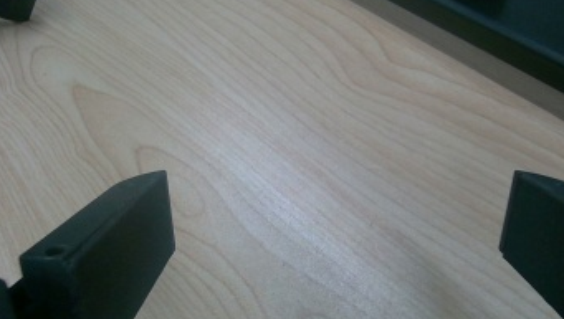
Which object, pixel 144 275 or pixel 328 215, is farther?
pixel 328 215

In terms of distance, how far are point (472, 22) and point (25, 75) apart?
0.713 feet

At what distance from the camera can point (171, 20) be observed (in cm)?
19.9

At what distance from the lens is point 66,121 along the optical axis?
165 mm

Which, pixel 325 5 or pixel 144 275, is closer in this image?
pixel 144 275

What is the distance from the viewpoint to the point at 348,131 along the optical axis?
15.2 centimetres

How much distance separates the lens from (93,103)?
170 mm

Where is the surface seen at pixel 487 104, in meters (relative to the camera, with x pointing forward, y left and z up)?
(0.155, -0.092, 0.025)

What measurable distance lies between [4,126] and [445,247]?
191 mm

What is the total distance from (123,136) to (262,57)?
74 millimetres

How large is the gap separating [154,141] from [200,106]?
2.5cm

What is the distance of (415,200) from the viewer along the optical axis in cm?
13.3

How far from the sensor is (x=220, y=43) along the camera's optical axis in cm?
18.7

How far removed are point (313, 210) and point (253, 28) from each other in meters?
0.109

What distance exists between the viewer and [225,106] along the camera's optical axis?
0.539 ft

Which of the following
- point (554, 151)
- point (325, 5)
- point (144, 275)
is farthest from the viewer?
point (325, 5)

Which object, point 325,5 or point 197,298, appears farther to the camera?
point 325,5

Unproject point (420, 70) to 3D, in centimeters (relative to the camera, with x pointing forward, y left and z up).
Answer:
(16.9, -6.7, 4.3)

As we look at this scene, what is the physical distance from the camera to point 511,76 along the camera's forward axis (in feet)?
0.533

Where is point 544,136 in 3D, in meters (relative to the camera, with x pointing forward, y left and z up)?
(0.144, -0.111, 0.010)

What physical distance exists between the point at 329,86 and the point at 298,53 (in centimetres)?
2.7

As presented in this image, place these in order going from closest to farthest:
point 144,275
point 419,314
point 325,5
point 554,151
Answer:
point 144,275 → point 419,314 → point 554,151 → point 325,5

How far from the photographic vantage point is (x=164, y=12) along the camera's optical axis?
0.668ft
